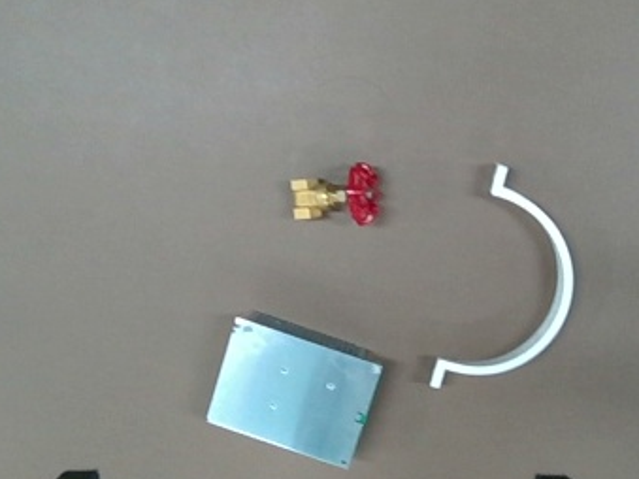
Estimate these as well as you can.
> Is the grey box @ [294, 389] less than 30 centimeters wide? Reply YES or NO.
YES.
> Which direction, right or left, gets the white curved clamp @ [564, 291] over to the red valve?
left
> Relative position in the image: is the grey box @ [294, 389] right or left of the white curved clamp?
left
